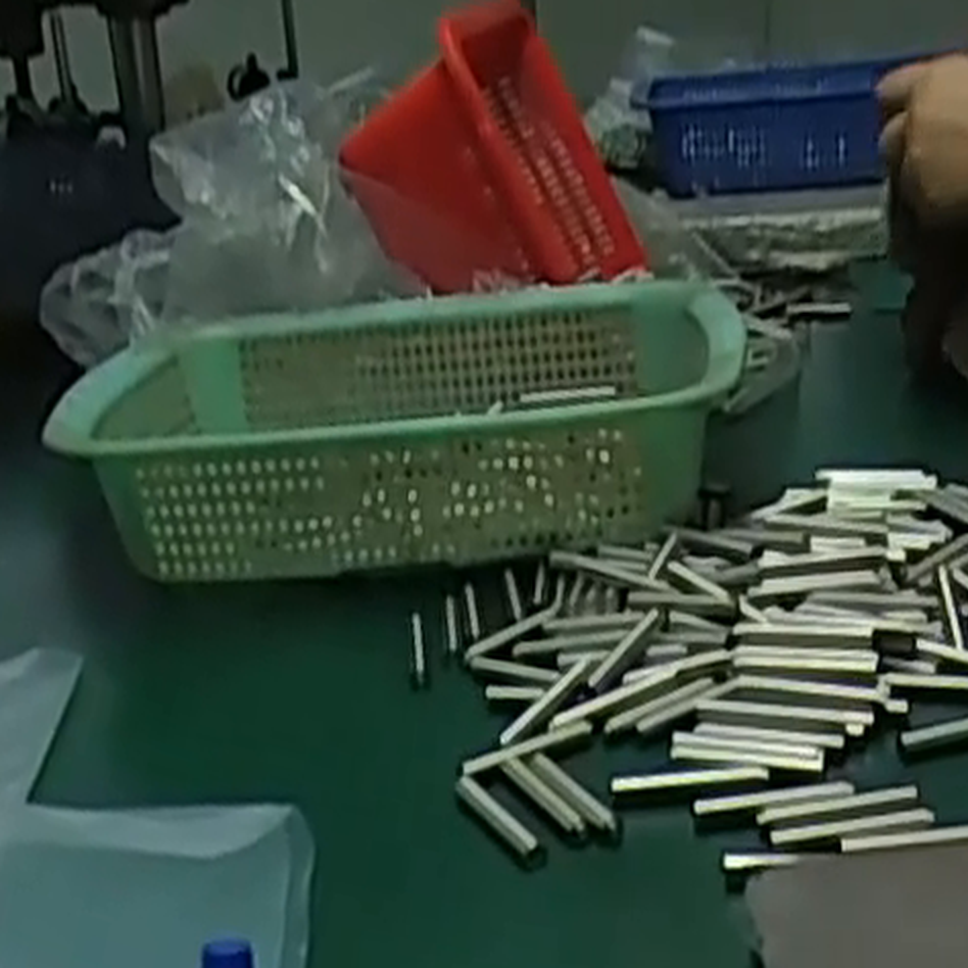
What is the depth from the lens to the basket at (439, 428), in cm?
72.2
